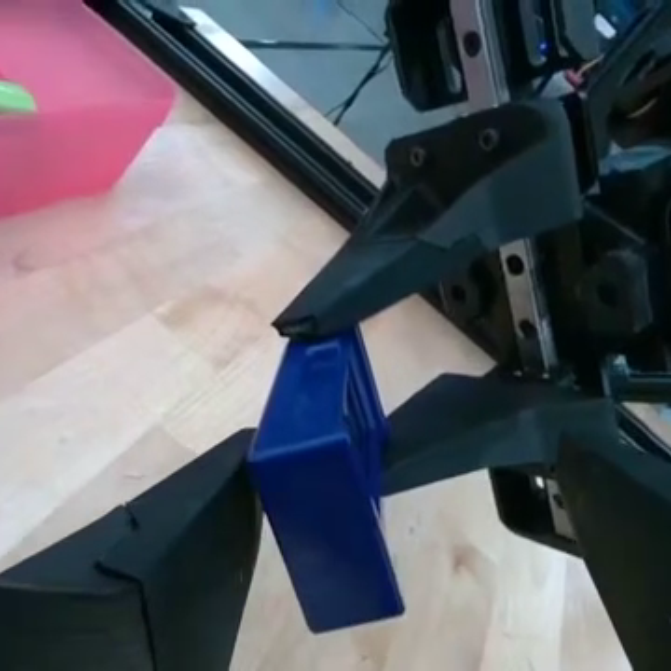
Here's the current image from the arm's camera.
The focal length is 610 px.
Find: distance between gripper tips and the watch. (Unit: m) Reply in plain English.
The fingertips are 0.024 m from the watch.
